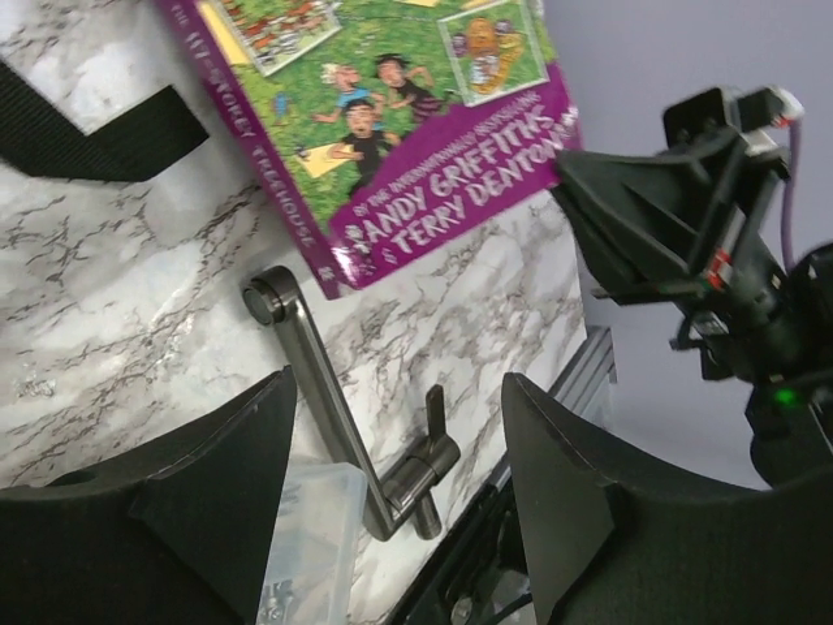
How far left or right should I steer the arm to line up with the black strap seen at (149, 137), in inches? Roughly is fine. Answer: left: 4 inches
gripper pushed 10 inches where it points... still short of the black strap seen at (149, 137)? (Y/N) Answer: N
